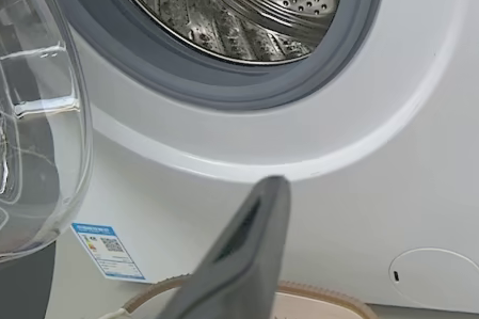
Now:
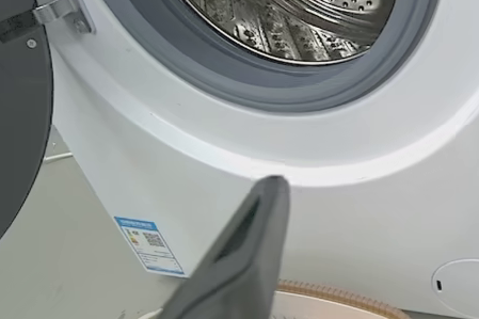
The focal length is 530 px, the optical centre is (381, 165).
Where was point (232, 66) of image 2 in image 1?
[187, 68]
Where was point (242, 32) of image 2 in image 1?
[198, 36]
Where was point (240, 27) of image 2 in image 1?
[196, 31]
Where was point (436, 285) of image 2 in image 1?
[394, 276]
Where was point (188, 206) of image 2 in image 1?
[148, 208]
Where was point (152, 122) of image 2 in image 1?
[106, 124]
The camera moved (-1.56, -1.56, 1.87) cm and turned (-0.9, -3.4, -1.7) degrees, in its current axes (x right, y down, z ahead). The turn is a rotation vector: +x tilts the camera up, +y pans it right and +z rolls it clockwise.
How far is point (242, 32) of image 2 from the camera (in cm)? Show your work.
Same point in image 1: (198, 36)
Lens distortion: small
Corrected for the turn = (198, 36) rotated by (0.9, 3.4, 1.7) degrees = (236, 25)
Shift in y = 25 - 32 = -7 px, too small to triangulate
Depth ≈ 62.2 cm
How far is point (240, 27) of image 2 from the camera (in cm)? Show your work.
Same point in image 1: (196, 31)
Lens distortion: small
Corrected for the turn = (196, 31) rotated by (0.9, 3.4, 1.7) degrees = (234, 20)
Shift in y = 20 - 27 = -7 px, too small to triangulate
Depth ≈ 62.9 cm
